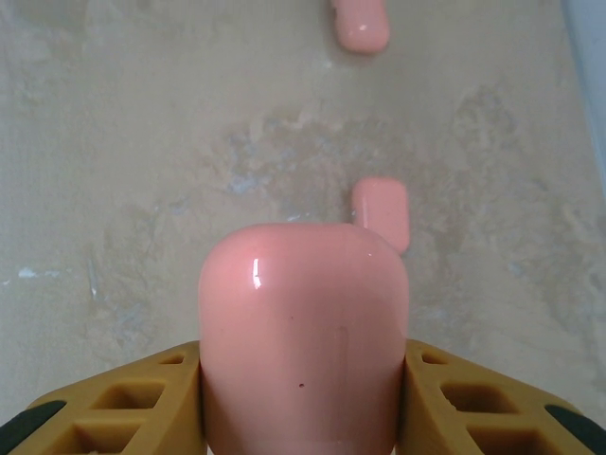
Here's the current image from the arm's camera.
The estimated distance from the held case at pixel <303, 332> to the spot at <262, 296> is 0.4 inches.
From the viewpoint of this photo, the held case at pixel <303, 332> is 2.8 inches away.
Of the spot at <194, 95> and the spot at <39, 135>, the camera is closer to the spot at <39, 135>.
